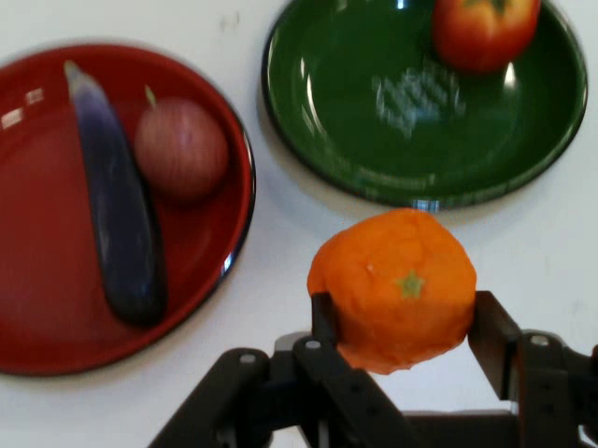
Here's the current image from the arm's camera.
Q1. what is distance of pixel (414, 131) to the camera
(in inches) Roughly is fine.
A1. The depth is 16 in.

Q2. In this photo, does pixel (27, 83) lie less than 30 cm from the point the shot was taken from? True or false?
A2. false

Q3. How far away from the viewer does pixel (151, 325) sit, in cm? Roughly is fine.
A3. Pixel (151, 325) sits about 35 cm away.

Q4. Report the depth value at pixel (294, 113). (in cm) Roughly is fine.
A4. 41 cm, roughly.

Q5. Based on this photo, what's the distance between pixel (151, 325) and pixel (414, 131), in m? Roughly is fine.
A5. Somewhere around 0.23 m.

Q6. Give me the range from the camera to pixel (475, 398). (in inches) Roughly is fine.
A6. Pixel (475, 398) sits about 14 in away.

